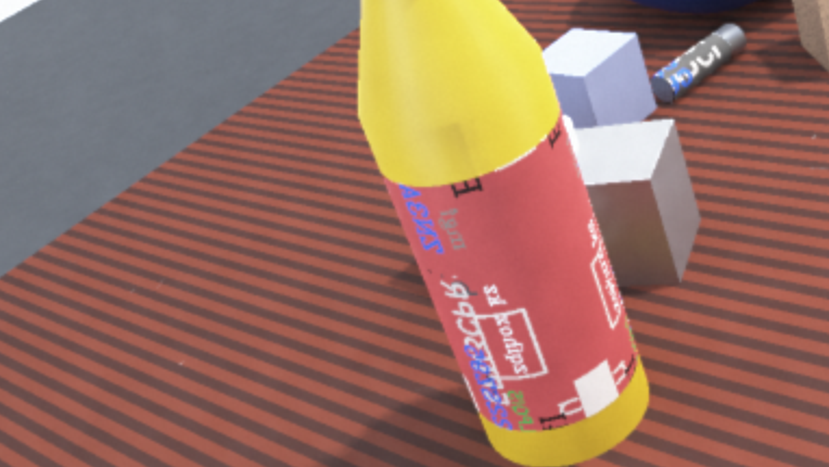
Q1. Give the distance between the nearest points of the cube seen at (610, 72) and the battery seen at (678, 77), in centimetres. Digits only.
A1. 0.5

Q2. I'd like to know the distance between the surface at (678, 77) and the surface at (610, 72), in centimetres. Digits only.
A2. 3.7

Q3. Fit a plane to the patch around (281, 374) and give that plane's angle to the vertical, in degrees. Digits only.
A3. 90

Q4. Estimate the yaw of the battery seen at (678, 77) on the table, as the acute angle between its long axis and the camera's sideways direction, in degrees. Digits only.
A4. 37

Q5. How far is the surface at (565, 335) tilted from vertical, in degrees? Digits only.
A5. 0

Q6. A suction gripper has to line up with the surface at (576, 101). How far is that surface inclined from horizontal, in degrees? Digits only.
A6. 90

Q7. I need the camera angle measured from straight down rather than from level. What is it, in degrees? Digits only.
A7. 61

